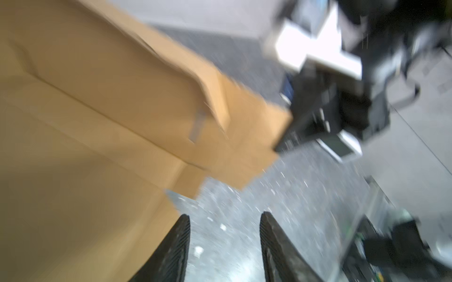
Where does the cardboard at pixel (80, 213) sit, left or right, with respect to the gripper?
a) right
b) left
b)
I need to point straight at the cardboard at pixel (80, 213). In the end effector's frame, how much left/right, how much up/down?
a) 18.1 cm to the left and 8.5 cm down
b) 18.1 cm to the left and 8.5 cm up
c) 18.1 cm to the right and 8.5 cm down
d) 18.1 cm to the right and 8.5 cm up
a)
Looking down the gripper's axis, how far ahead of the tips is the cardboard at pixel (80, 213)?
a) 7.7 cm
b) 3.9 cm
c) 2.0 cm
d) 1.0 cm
a)
